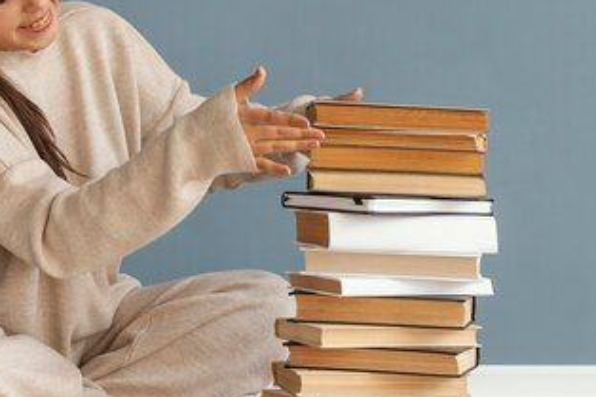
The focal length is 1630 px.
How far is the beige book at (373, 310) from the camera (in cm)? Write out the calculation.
Edge pixels: (295, 307), (473, 313)
Real size ≈ 20.1 cm
Apparent size = √((473 - 295)² + (313 - 307)²) = 178 px
Distance = focal length × real size / apparent size = 1630 × 20.1 / 178 = 184.1 cm
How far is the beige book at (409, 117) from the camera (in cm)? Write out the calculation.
Edge pixels: (305, 113), (489, 118)
Real size ≈ 20.3 cm
Apparent size = √((489 - 305)² + (118 - 113)²) = 184 px
Distance = focal length × real size / apparent size = 1630 × 20.3 / 184 = 179.8 cm
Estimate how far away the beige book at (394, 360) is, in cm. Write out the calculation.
Edge pixels: (287, 359), (478, 362)
Real size ≈ 21.4 cm
Apparent size = √((478 - 287)² + (362 - 359)²) = 191 px
Distance = focal length × real size / apparent size = 1630 × 21.4 / 191 = 182.6 cm
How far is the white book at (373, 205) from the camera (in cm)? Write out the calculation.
Edge pixels: (280, 200), (493, 209)
Real size ≈ 23.7 cm
Apparent size = √((493 - 280)² + (209 - 200)²) = 213 px
Distance = focal length × real size / apparent size = 1630 × 23.7 / 213 = 181.4 cm
